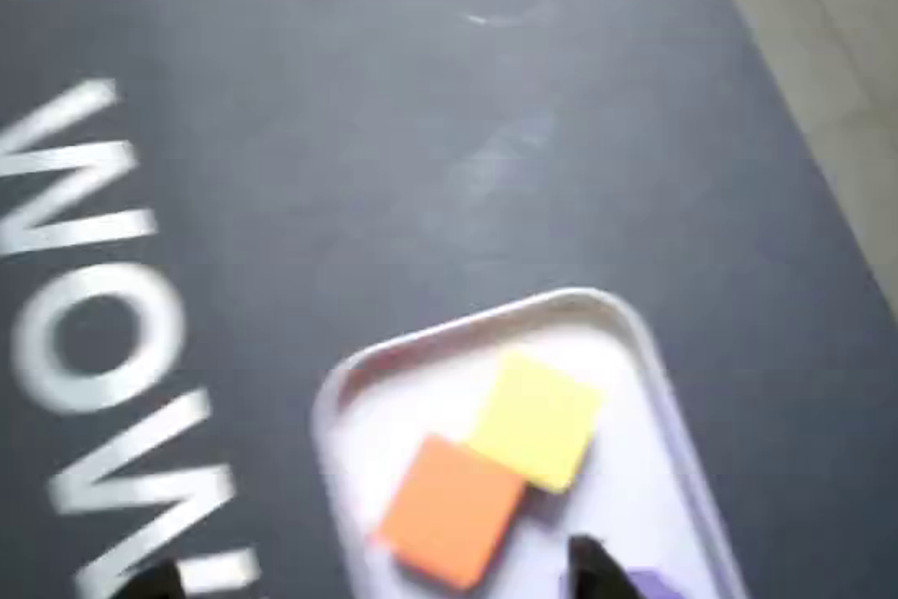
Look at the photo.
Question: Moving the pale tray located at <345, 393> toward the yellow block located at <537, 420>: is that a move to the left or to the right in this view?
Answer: right

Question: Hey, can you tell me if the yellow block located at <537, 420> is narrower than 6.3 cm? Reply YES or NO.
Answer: YES

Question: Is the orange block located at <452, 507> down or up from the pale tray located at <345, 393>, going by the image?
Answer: down

